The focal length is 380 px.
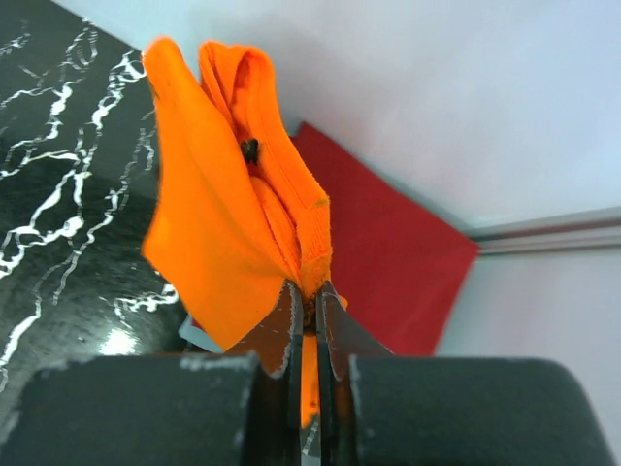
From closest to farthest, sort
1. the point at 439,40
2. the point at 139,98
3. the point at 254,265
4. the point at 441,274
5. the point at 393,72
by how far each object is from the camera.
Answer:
1. the point at 254,265
2. the point at 439,40
3. the point at 393,72
4. the point at 139,98
5. the point at 441,274

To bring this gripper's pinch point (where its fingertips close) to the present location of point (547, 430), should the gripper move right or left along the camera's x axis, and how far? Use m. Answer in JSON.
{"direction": "right", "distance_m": 0.020}

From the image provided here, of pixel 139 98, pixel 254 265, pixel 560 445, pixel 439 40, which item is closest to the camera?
pixel 560 445

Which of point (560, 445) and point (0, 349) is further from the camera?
point (0, 349)

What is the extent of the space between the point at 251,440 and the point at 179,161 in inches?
6.34

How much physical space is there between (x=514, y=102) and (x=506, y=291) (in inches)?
9.30

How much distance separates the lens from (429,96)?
284 millimetres

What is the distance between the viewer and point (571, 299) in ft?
1.15

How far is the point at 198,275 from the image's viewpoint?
0.19 metres

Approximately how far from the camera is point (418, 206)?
429mm

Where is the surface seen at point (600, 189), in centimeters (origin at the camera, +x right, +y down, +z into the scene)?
(23.5, -3.9, 30.9)

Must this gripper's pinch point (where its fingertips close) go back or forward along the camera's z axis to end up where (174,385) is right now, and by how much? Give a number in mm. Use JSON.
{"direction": "back", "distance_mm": 117}

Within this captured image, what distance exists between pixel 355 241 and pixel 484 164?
144 millimetres

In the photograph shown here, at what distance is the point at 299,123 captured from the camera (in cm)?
39.4

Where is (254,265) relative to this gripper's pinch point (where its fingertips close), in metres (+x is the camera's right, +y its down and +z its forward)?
(-0.023, -0.008, 0.006)

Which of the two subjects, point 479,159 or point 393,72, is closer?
point 393,72

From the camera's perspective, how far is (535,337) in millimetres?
365

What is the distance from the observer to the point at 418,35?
236 mm

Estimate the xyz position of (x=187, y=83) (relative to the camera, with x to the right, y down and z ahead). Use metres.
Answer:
(-0.054, -0.066, 0.162)

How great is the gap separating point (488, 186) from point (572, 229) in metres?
0.09

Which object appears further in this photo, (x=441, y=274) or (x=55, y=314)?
(x=441, y=274)

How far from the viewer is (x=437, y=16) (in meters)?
0.22

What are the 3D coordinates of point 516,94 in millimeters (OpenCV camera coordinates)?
(134, -95, 250)

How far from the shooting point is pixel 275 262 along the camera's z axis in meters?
0.14

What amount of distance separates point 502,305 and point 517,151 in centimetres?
18.8

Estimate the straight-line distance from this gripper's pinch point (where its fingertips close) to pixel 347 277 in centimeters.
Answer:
25.3

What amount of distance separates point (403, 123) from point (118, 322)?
0.31 meters
